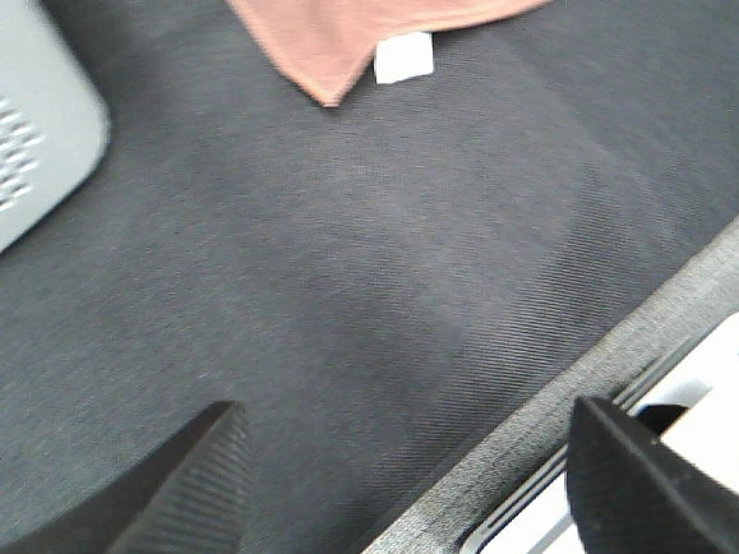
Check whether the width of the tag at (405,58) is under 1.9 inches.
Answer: Yep
